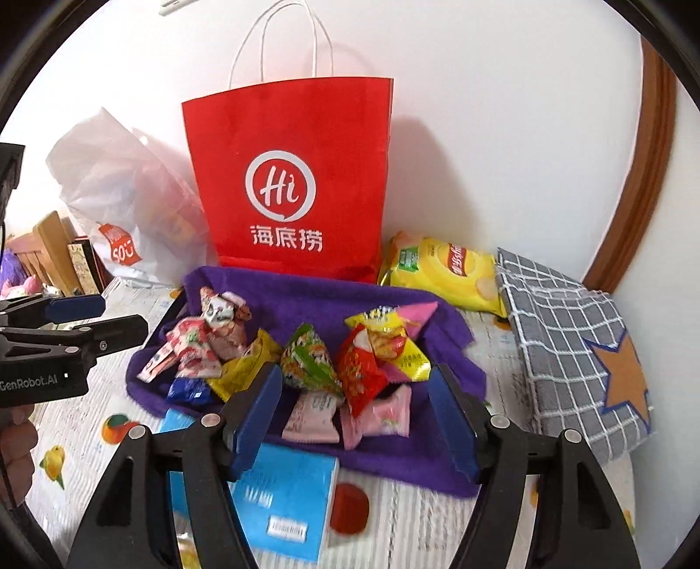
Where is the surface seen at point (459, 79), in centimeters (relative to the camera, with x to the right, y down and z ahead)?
(13.7, -28.7, 24.8)

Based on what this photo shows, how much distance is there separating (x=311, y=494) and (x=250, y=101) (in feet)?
1.09

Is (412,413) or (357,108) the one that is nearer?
(357,108)

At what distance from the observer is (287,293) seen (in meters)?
0.34

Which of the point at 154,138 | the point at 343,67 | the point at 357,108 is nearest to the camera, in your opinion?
the point at 357,108

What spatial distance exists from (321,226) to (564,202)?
400mm

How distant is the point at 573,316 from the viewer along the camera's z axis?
0.33 metres

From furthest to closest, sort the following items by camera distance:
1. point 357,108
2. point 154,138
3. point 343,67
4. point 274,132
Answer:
point 154,138 → point 343,67 → point 274,132 → point 357,108

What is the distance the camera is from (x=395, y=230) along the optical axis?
0.41m

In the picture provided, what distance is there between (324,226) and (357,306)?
10.7cm

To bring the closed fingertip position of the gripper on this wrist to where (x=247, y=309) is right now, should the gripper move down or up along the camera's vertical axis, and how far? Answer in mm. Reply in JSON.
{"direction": "up", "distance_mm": 23}

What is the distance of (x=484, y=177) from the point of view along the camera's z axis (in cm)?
33.9

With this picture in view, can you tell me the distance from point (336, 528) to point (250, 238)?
1.083 ft

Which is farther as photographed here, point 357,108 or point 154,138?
point 154,138

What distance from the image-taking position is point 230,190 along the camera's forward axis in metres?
0.27

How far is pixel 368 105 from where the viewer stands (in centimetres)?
18.9

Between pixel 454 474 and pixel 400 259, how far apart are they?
262 mm

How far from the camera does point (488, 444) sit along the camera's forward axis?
6.7cm

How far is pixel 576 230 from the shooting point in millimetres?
358

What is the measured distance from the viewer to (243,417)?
2.93 inches

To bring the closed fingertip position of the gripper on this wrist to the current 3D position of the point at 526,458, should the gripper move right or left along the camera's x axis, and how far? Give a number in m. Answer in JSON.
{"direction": "right", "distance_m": 0.047}

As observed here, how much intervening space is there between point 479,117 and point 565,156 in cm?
16.1

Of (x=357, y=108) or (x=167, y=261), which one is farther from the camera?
(x=167, y=261)

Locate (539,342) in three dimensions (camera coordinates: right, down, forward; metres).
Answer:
(0.214, 0.051, 0.258)

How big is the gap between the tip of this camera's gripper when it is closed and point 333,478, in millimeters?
97

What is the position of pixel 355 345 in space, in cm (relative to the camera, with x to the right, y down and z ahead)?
(0.0, 4.2, 23.4)

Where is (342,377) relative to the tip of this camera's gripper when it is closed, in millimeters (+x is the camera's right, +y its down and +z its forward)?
(-13, 33, 101)
